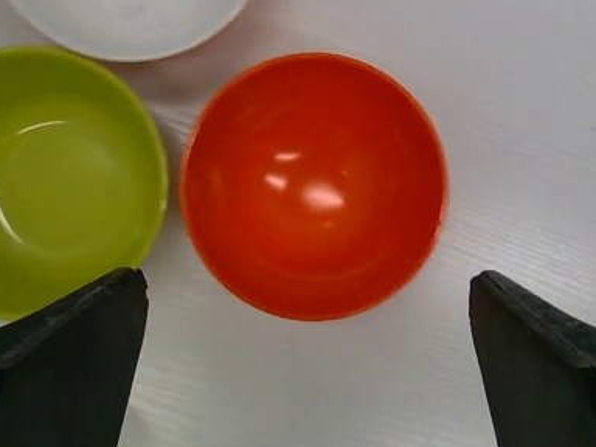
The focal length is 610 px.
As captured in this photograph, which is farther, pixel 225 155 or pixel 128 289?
pixel 225 155

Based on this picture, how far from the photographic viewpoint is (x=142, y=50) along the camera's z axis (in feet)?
0.963

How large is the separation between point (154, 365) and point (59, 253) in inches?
2.77

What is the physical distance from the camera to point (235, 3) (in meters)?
0.257

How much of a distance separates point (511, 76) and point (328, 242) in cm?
13.3

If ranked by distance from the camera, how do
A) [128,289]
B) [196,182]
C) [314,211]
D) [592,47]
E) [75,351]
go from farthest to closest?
[592,47] > [314,211] > [196,182] > [128,289] > [75,351]

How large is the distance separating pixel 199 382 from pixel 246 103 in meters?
0.139

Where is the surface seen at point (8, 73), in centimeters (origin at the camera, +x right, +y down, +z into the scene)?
(-12.4, -6.4, 26.6)

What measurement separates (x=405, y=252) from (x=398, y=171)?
0.039 metres

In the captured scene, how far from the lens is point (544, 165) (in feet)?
1.028

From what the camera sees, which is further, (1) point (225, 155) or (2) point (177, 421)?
(2) point (177, 421)

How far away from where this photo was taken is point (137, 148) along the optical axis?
28.4cm

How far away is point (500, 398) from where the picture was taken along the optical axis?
12.5 centimetres

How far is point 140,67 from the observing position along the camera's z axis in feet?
1.003

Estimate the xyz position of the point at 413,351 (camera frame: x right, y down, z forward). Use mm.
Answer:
(59, 66, 309)

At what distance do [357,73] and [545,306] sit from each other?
0.166 meters

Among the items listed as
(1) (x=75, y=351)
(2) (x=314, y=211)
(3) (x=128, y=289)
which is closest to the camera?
(1) (x=75, y=351)

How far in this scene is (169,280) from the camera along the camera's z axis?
0.304 metres

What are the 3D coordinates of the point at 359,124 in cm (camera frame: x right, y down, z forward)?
(2.8, -4.5, 27.9)

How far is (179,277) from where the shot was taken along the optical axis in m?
0.305

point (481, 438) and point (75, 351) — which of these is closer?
point (75, 351)

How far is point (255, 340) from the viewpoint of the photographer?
0.306m

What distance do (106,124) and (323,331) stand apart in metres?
0.146
